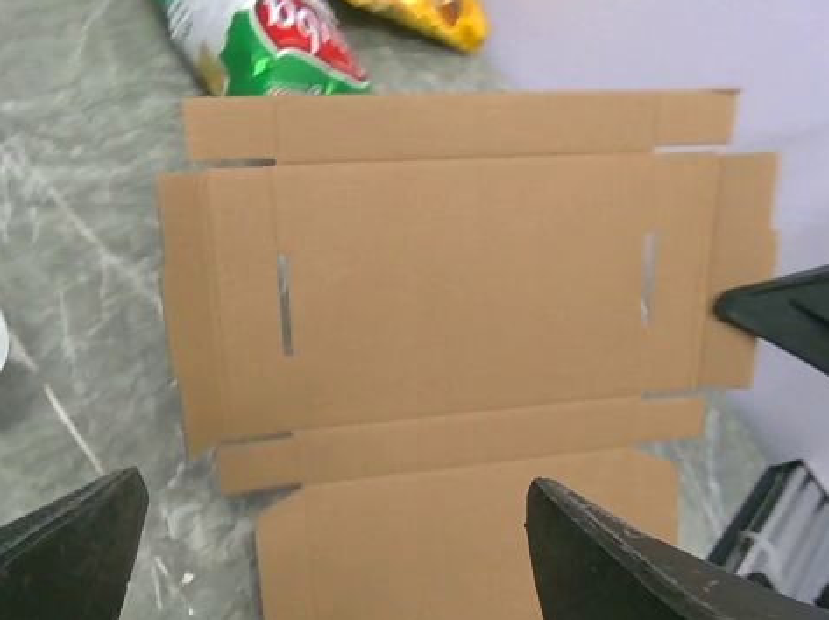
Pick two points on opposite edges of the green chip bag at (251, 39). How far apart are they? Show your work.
Physical span ~ 12.6 cm
Endpoints: (172, 39), (344, 39)
Span in the image = 344 - 172 = 172 px
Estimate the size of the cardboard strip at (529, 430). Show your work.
Physical span ~ 27.4 cm
Endpoints: (216, 468), (703, 410)
Span in the image = sqrt((703 - 216)**2 + (468 - 410)**2) = 490 px
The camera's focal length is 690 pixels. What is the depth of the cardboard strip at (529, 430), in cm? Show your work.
Distance = focal length * physical span / span in the image = 690 * 27.4 / 490 = 38.6 cm
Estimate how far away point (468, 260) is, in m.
0.339
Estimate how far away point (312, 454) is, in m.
0.351
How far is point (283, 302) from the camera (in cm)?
32.2
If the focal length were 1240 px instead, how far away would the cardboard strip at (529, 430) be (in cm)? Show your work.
Distance = focal length * physical span / span in the image = 1240 * 27.4 / 490 = 69.3 cm
